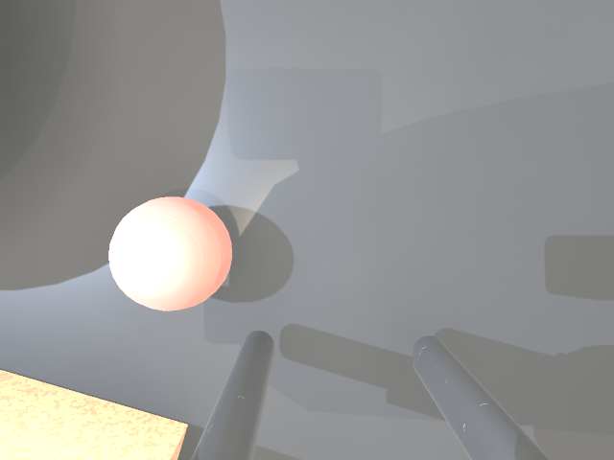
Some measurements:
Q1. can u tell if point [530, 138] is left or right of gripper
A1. right

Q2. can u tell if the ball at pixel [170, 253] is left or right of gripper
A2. left

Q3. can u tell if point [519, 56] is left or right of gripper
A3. right

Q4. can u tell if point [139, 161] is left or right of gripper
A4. left

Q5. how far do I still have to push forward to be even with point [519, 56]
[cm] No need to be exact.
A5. ~2 centimeters

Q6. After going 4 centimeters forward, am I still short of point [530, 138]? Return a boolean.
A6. false

